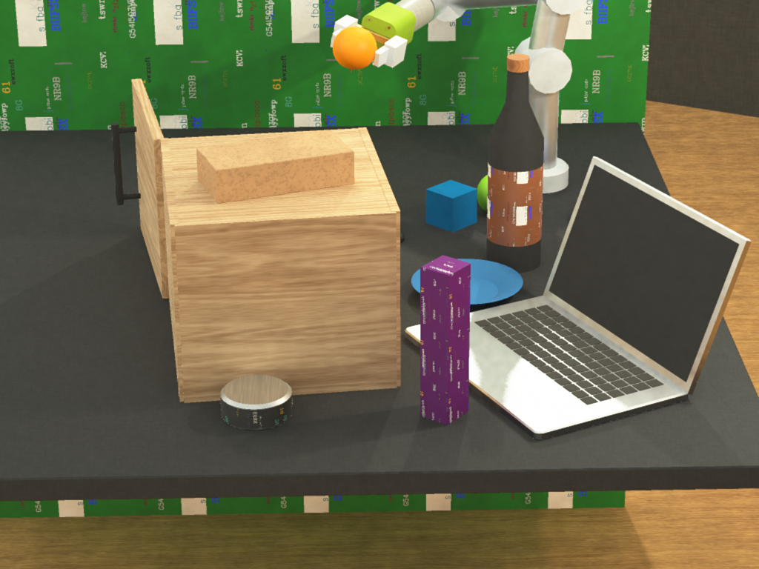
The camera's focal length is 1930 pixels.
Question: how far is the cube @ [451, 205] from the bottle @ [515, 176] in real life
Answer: 0.20 meters

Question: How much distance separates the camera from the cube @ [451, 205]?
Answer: 2.80 meters

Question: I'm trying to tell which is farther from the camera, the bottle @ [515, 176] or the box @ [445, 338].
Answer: The bottle

